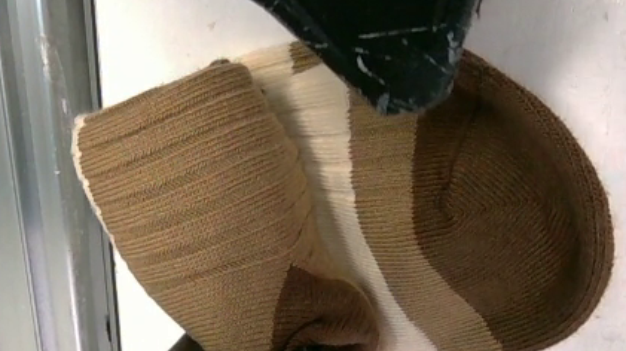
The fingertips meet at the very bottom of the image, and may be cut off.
The gap between the jaw tips and the sock at pixel (192, 174) is about 0.05 metres.
